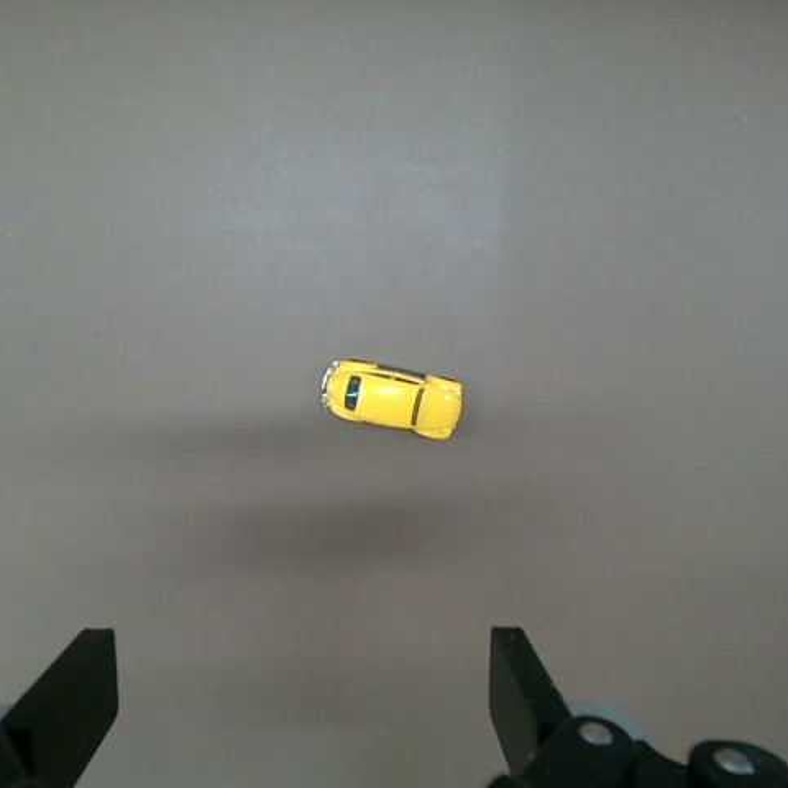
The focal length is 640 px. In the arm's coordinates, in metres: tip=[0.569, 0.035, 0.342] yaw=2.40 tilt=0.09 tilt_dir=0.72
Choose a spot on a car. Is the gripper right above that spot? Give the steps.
Car: pixel (388, 396)
Going straight down, the gripper lands at: (335, 405)
Offset right in the picture ≈ 0.039 m
Offset up in the picture ≈ 0.009 m
Picture right, in the arm's axes = (cos(yaw), sin(yaw)) = (cos(2.40), sin(2.40)) = (-0.737, 0.675)
Picture up, in the arm's axes = (-sin(yaw), cos(yaw)) = (-0.675, -0.737)
Move = offset right × picture right + offset up × picture up = 0.039 × (-0.737, 0.675) + 0.009 × (-0.675, -0.737) = (-0.035, 0.020) m
New position = tip + move = (0.569, 0.035) + (-0.035, 0.020) = (0.534, 0.055) m
Distance to move = √((-0.035)² + 0.020²) = 0.040 m
Lined up (within 0.02 m)? 0.040 ≥ 0.02, so no
